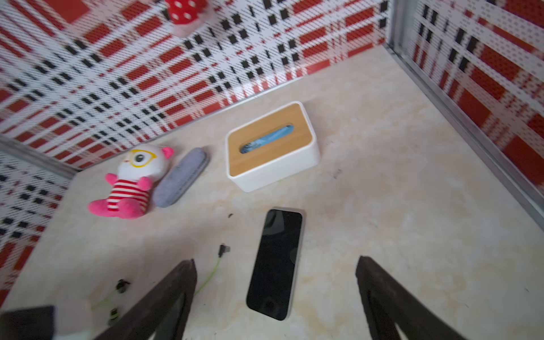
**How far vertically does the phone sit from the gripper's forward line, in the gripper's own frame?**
down: 0.190 m

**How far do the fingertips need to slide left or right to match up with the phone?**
left: 0.004 m

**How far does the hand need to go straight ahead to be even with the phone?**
0.132 m

